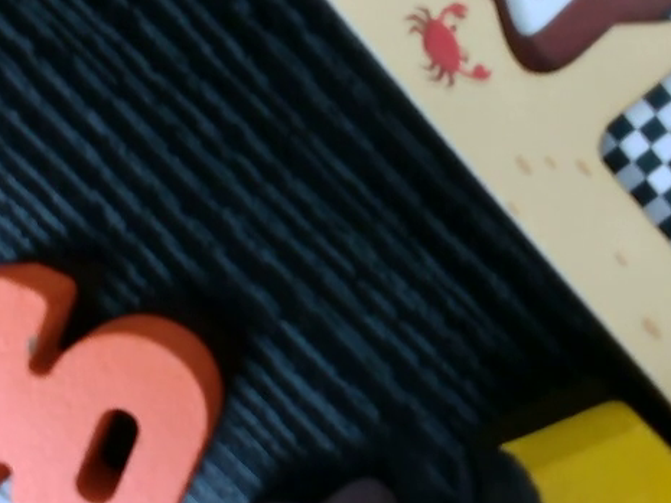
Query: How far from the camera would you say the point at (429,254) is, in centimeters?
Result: 11.1 cm
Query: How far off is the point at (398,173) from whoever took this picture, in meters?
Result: 0.109 m
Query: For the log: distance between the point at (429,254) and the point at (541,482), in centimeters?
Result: 3.0 cm
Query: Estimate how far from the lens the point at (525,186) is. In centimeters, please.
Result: 10.5 cm
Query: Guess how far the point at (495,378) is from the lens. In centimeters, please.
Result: 11.3 cm
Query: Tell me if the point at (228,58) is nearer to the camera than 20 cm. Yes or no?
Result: yes
